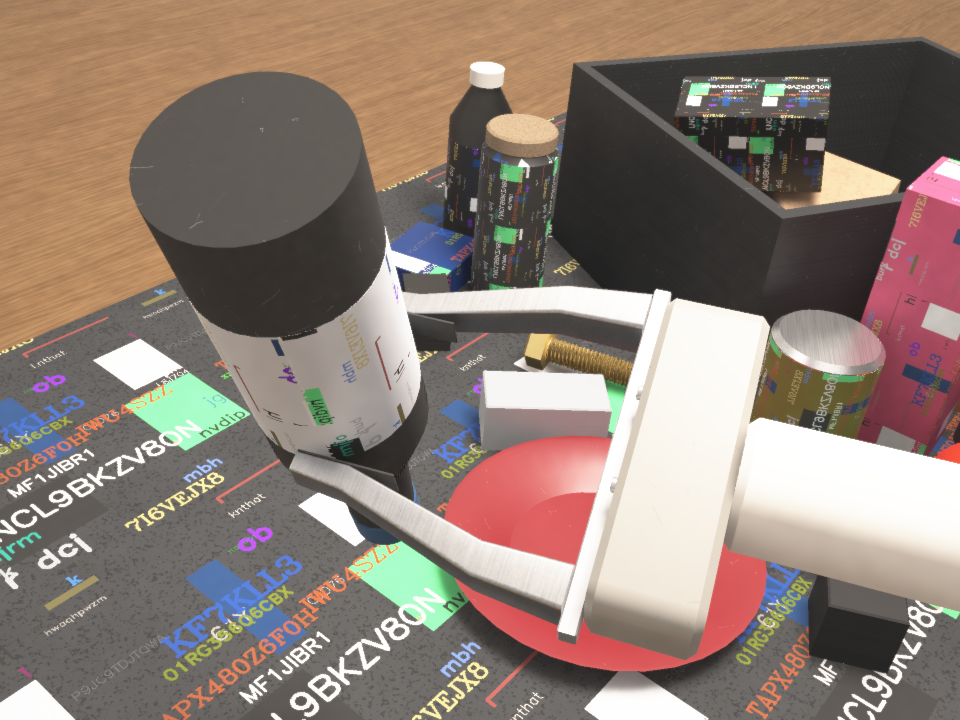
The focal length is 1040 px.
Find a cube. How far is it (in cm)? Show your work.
Location: (855, 624)
Opposite edges: (808, 613), (903, 637)
Apparent size = √((903 - 808)² + (637 - 613)²) = 98 px
True size ≈ 5.5 cm
Depth = focal length × true size / apparent size = 1040 × 5.5 / 98 = 58.4 cm
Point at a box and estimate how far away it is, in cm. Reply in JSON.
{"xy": [760, 127], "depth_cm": 84.0}
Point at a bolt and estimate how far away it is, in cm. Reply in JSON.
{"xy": [574, 358], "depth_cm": 79.9}
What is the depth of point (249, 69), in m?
3.202
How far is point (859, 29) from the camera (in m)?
4.056
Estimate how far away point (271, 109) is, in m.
0.272
